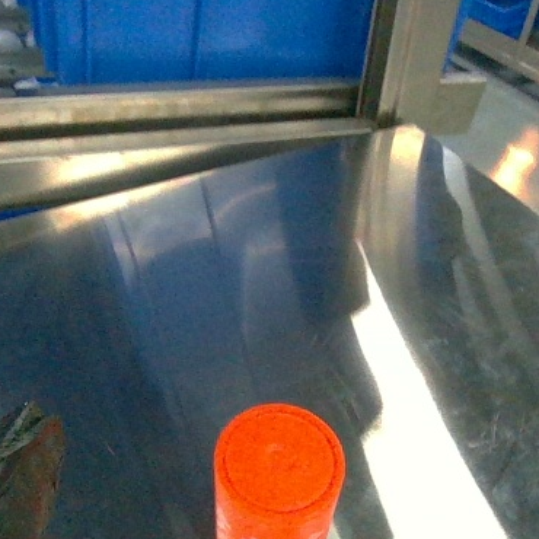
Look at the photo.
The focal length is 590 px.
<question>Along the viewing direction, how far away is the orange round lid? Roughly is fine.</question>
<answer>224 millimeters.</answer>
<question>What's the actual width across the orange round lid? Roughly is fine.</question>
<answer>49 millimeters.</answer>
